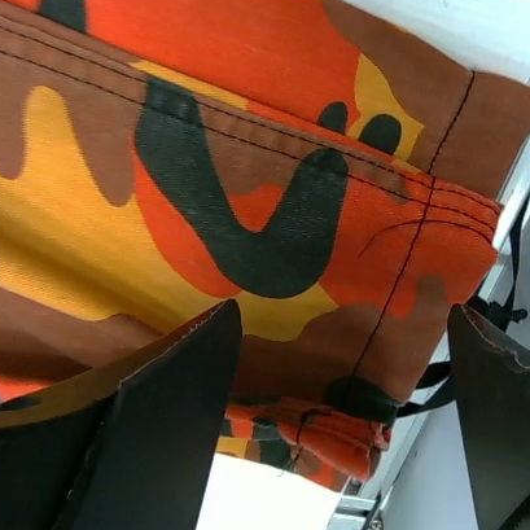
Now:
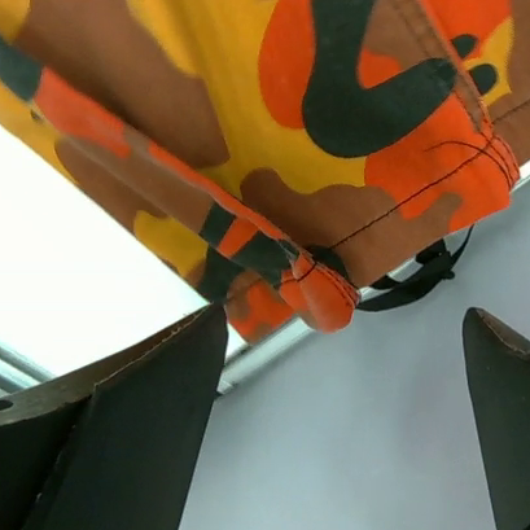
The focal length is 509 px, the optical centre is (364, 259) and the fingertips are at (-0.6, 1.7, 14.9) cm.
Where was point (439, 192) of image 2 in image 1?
[412, 280]
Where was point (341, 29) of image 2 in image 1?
[195, 193]
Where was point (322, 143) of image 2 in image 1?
[269, 293]
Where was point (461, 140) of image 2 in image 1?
[389, 224]
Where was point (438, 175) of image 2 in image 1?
[397, 266]
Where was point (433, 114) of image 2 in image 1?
[342, 215]
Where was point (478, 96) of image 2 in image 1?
[386, 158]
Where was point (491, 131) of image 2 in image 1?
[426, 186]
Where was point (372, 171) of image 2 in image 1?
[335, 291]
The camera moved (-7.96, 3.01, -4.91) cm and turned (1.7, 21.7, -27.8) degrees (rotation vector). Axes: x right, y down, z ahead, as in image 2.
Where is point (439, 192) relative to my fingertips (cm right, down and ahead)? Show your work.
Match in image 1: (412, 280)
Lens distortion: small
With the camera's turn undone = (412, 280) rotated by (-1.7, -21.7, 27.8) degrees = (203, 269)
Parallax in x = 203 - 439 = -236 px
Pixels from centre = 203 - 364 = -161 px
Depth = (focal length × move right - pixels from centre × move ahead) / parallax = (509 × (-7.96) - (-161) × (-4.91)) / (-236) = (-4051.64 - 790.51) / (-236) = -4842.15 / (-236) = 20.5 cm
Right of the camera = (x - centre x) × depth / focal length = (439 - 364) × 20.5 / 509 = 3.0 cm
Down from the camera = (y - centre y) × depth / focal length = (192 - 259) × 20.5 / 509 = -2.7 cm
Offset = (right, down, depth) - fingertips = (3.0, -2.7, 20.5) - (-0.6, 1.7, 14.9) = (3.6, -4.4, 5.6) cm
Would the fingertips close on that exact spot? no
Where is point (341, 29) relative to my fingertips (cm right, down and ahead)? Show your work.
Match in image 1: (195, 193)
Lens distortion: small
With the camera's turn undone = (195, 193) rotated by (-1.7, -21.7, 27.8) degrees = (11, 57)
Parallax in x = 11 - 341 = -330 px
Pixels from centre = 11 - 364 = -353 px
Depth = (focal length × move right - pixels from centre × move ahead) / parallax = (509 × (-7.96) - (-353) × (-4.91)) / (-330) = (-4051.64 - 1733.23) / (-330) = -5784.87 / (-330) = 17.5 cm
Right of the camera = (x - centre x) × depth / focal length = (341 - 364) × 17.5 / 509 = -0.8 cm
Down from the camera = (y - centre y) × depth / focal length = (29 - 259) × 17.5 / 509 = -7.9 cm
Offset = (right, down, depth) - fingertips = (-0.8, -7.9, 17.5) - (-0.6, 1.7, 14.9) = (-0.2, -9.6, 2.6) cm
Would the fingertips close on that exact spot? no
